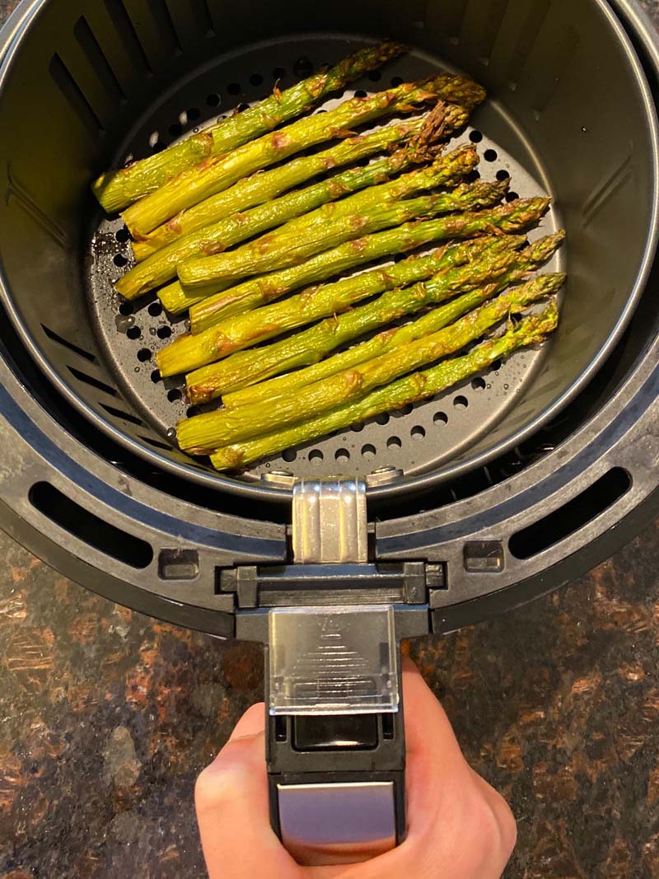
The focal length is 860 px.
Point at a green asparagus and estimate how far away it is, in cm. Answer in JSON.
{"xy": [356, 377], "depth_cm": 35.4}
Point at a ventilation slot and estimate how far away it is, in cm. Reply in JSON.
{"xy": [90, 526], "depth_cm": 26.7}
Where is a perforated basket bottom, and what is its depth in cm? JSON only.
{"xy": [155, 328], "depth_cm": 37.6}
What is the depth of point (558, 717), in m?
0.360
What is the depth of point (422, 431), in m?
0.365
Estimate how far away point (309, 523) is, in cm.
25.7
